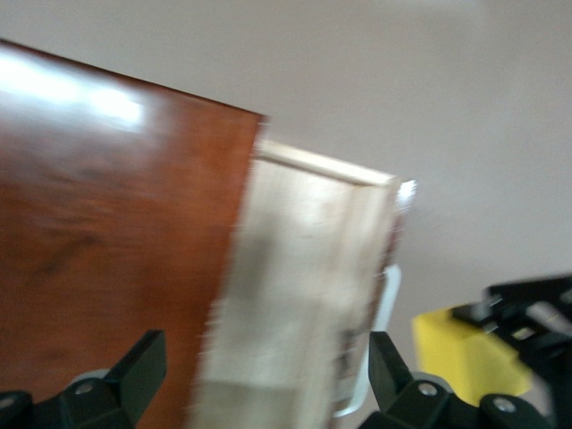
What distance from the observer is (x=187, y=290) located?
0.839 feet

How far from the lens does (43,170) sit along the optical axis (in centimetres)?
23.5

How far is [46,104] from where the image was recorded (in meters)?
0.230

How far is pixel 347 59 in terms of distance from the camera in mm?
458

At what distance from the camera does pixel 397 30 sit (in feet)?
1.516

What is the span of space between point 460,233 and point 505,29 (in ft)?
0.962

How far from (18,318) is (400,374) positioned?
264mm

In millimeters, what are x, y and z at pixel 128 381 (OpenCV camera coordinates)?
(-56, 57, 120)

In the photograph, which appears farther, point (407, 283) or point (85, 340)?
point (407, 283)

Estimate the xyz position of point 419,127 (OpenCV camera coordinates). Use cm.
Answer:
(18.2, -12.7, 48.2)

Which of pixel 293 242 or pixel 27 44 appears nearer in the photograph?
pixel 293 242

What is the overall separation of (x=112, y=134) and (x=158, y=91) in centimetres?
4.4

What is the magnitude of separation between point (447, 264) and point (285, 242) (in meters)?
0.287

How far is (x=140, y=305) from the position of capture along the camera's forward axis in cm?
25.3

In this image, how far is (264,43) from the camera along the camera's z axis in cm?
44.3

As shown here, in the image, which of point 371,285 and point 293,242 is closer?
point 371,285

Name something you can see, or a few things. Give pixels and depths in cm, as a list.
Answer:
- drawer (304,269): 36.3 cm
- block (456,353): 24.3 cm

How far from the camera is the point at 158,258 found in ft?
0.822
